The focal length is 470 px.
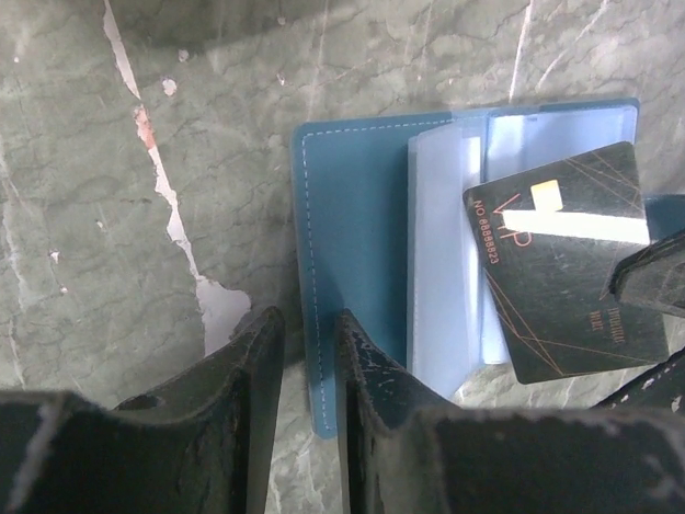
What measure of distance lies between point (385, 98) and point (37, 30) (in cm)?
9.4

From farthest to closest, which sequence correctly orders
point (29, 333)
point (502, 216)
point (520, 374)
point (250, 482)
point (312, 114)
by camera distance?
1. point (520, 374)
2. point (502, 216)
3. point (312, 114)
4. point (29, 333)
5. point (250, 482)

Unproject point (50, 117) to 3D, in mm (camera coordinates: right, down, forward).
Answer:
(-70, -33, 110)

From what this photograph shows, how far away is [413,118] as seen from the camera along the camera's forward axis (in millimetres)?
154

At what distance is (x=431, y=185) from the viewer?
0.15m

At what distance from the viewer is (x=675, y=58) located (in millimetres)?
211

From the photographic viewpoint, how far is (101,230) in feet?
0.40

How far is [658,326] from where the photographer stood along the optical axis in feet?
0.56

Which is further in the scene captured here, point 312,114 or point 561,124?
point 561,124

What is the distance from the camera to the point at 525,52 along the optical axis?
17.1cm

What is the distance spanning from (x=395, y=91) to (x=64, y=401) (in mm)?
138

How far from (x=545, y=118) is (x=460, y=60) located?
0.126ft

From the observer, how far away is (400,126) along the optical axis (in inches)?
5.99

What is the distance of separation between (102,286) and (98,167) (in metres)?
0.03

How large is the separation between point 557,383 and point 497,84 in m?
0.15

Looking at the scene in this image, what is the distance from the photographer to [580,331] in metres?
0.17

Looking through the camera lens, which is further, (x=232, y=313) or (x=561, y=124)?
(x=561, y=124)

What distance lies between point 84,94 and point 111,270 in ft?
0.15

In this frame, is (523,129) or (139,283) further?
(523,129)

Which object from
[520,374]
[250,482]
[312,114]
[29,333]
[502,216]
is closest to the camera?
[250,482]

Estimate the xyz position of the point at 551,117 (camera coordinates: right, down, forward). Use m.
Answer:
(0.075, -0.050, 0.171)

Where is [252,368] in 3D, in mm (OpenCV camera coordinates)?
(-18, 23, 95)

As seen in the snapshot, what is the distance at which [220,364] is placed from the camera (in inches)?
3.74
